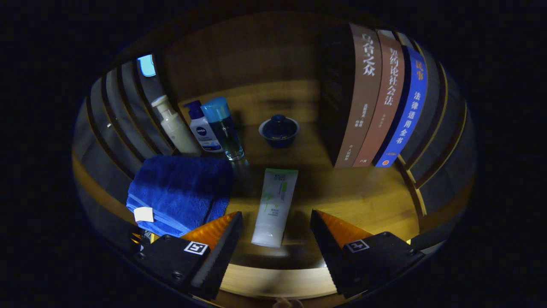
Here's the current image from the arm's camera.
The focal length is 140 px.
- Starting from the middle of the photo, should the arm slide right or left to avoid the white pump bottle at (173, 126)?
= right
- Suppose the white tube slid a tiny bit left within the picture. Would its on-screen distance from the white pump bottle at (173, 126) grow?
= no
